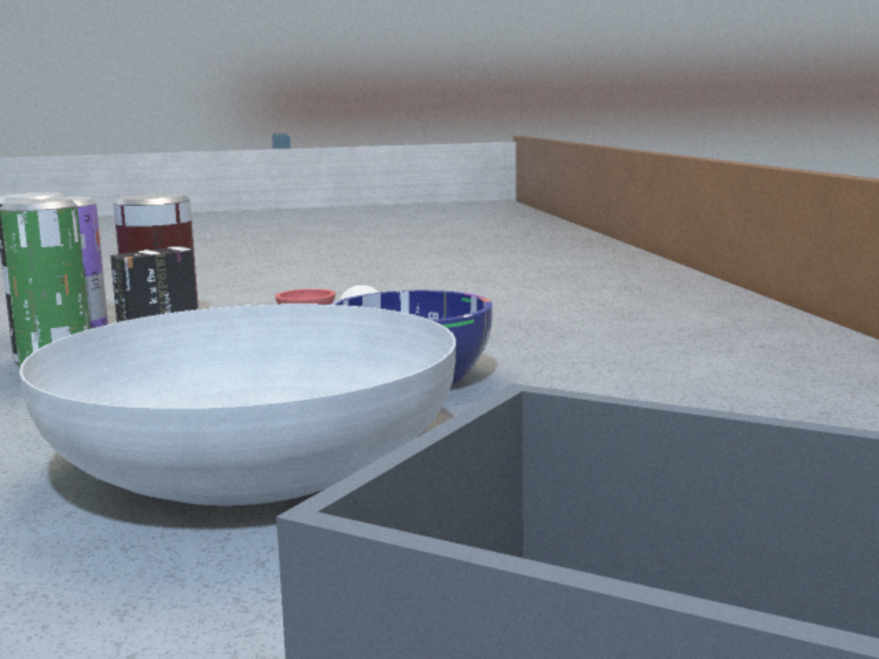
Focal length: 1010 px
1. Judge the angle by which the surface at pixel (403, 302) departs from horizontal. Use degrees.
87
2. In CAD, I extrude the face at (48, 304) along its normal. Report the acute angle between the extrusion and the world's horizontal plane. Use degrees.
0
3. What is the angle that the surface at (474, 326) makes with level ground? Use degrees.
87
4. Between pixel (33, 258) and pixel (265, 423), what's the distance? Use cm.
35.8
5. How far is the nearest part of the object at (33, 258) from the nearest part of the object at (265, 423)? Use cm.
13.0
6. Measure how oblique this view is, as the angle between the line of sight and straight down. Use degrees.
77
